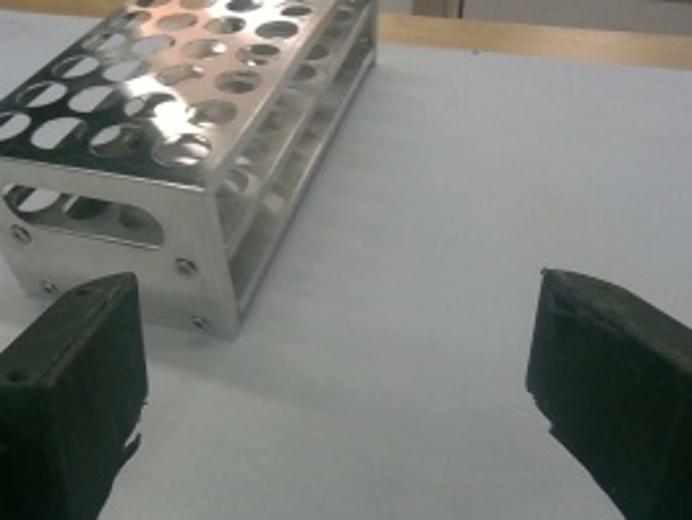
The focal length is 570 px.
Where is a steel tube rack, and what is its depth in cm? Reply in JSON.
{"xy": [173, 158], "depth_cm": 18.4}
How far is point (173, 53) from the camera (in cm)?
23.4
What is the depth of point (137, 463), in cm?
19.3
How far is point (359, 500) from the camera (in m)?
0.180
